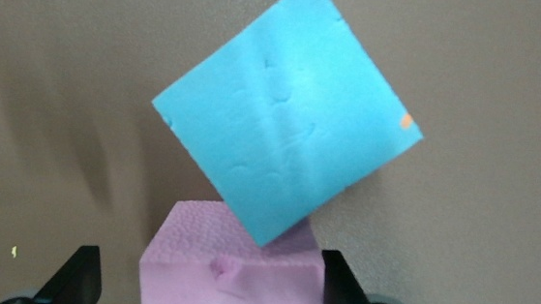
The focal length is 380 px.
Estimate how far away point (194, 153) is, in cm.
11.7
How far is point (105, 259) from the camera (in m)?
0.19
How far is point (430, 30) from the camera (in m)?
0.16
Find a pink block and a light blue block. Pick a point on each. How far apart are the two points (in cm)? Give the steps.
Pink block: at (219, 294), depth: about 12.2 cm
Light blue block: at (287, 115), depth: about 11.3 cm
Gap in the image plane: about 6.2 cm
Depth gap = 12.2 - 11.3 = 0.9 cm
Total distance = sqrt(gap in the image plane^2 + depth gap^2) = sqrt(6.2^2 + 0.9^2) = 6.3 cm
